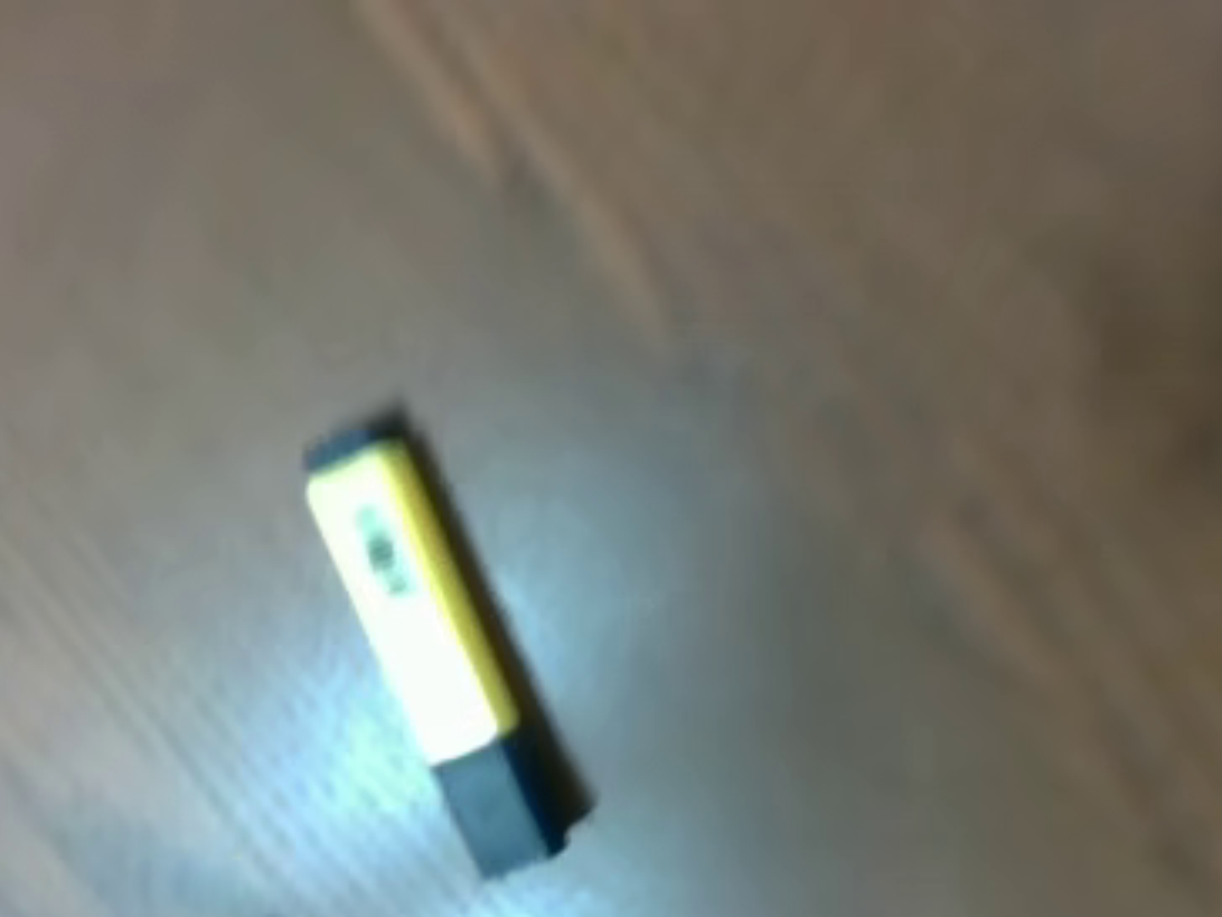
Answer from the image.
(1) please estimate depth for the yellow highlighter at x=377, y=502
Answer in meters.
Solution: 0.263 m
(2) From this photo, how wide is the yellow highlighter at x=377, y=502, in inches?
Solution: 1.2 in
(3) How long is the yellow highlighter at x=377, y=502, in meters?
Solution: 0.117 m
